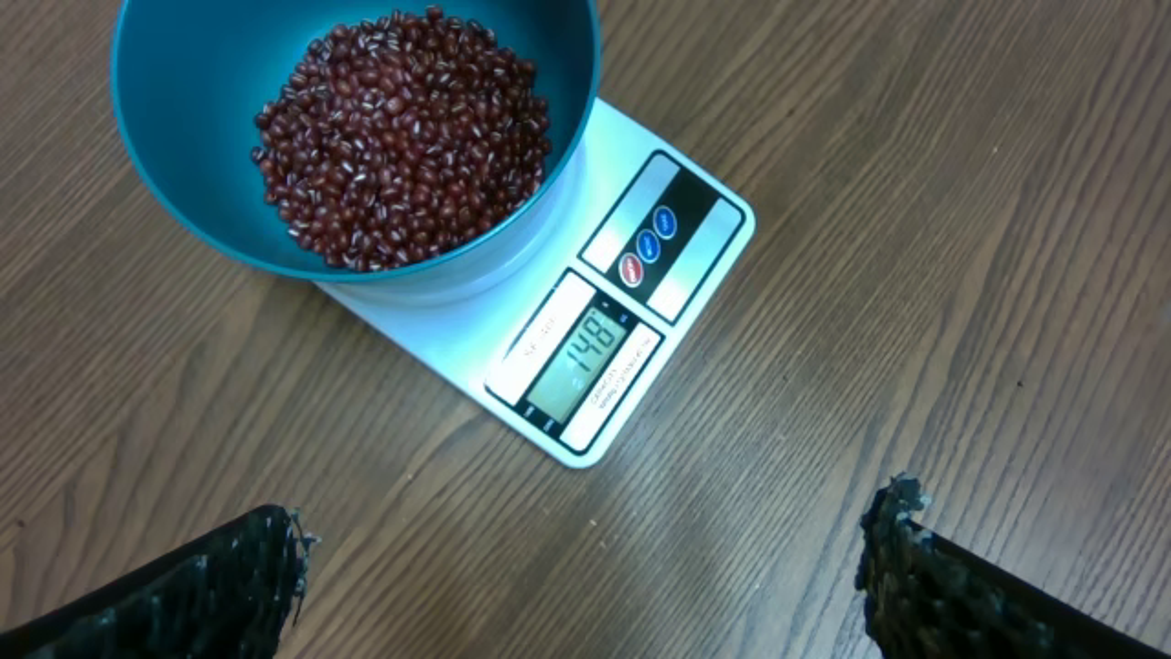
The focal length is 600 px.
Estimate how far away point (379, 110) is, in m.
0.246
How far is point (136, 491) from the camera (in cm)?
27.1
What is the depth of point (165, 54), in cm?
21.5
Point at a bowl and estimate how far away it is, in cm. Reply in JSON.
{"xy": [209, 54], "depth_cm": 23.2}
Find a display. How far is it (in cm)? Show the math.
Pixel: (579, 359)
Opposite edges: (544, 410), (611, 319)
Span in pixels = sqrt((611 - 544)^2 + (410 - 319)^2) = 113 px
Physical span: about 5.1 cm
Depth = focal length * physical span / span in pixels = 600 * 5.1 / 113 = 27.1 cm
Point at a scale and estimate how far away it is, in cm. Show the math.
Pixel: (546, 326)
Opposite edges: (452, 382), (638, 125)
Span in pixels = sqrt((638 - 452)^2 + (382 - 125)^2) = 317 px
Physical span: about 15.0 cm
Depth = focal length * physical span / span in pixels = 600 * 15.0 / 317 = 28.4 cm
